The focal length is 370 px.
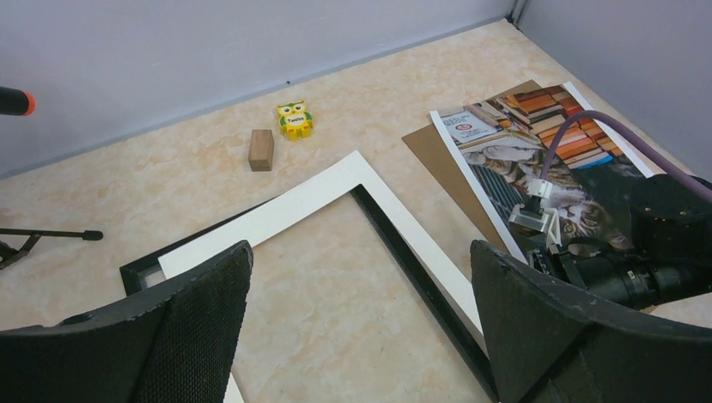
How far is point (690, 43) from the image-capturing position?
581 millimetres

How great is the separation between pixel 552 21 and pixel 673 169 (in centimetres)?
61.9

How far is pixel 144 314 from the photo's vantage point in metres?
0.076

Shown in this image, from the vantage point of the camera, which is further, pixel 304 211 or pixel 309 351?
pixel 304 211

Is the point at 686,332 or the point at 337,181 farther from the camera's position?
the point at 337,181

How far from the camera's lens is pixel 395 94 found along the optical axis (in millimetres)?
672

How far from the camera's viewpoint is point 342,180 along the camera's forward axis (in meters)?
0.559

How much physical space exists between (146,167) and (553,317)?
2.027 feet

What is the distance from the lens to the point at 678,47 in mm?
598

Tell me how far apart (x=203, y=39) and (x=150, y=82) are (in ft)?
0.355

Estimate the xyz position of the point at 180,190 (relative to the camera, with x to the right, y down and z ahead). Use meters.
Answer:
(-0.259, -0.017, 0.551)

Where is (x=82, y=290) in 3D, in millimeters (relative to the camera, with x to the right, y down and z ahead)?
(-344, 112, 467)

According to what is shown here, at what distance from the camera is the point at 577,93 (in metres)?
0.686

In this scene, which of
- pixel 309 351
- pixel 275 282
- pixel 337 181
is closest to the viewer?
pixel 309 351

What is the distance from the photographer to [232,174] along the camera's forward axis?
22.37 inches

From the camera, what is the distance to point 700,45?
0.573m

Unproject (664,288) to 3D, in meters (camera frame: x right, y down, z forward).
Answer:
(0.271, 0.076, 0.318)

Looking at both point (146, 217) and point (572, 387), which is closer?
point (572, 387)

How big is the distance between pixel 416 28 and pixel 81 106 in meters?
0.602

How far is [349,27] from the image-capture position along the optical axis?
26.50 inches

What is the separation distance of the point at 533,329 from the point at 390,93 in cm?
62.4

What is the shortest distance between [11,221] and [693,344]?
70.5 centimetres

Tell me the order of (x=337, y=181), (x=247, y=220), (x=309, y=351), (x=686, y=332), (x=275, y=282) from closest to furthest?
(x=686, y=332)
(x=309, y=351)
(x=275, y=282)
(x=247, y=220)
(x=337, y=181)
